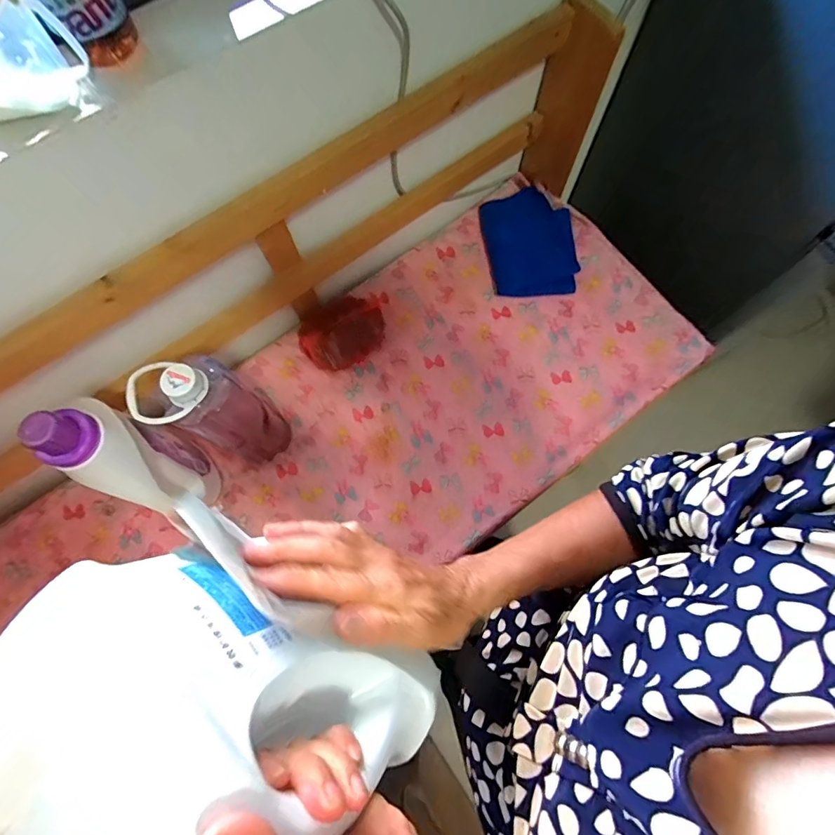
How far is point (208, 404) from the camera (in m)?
0.576
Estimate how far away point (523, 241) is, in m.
0.832
